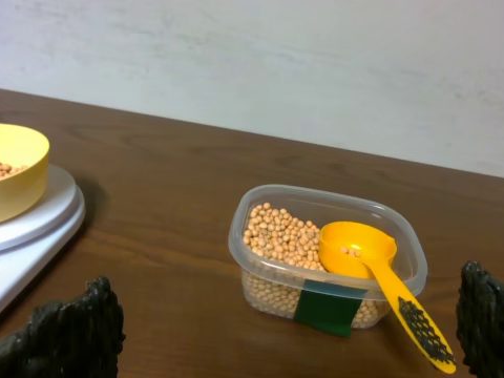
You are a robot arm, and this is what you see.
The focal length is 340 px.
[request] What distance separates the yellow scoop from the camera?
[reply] 12 inches
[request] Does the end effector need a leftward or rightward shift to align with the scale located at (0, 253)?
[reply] left
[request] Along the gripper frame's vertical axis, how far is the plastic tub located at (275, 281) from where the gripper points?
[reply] 4 inches down
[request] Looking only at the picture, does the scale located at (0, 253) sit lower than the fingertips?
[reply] nope
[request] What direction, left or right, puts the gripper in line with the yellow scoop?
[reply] right
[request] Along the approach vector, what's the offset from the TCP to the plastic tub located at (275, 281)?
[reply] 5 inches
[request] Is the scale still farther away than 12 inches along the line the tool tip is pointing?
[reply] nope
